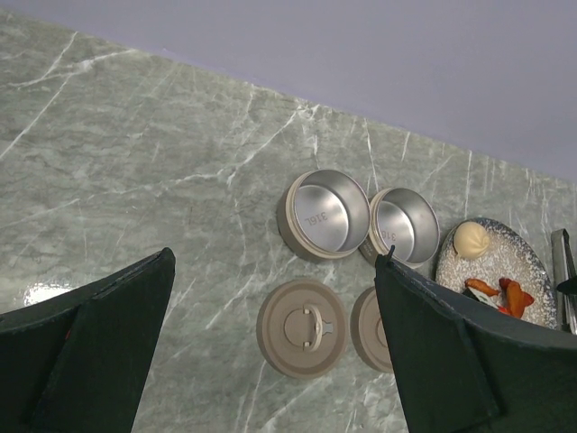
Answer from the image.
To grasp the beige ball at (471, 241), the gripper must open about 5.3 centimeters.
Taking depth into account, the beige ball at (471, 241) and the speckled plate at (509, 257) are 13.8 centimeters apart.
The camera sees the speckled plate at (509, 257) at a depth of 61.4 centimeters.
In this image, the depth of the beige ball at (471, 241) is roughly 53.6 centimeters.
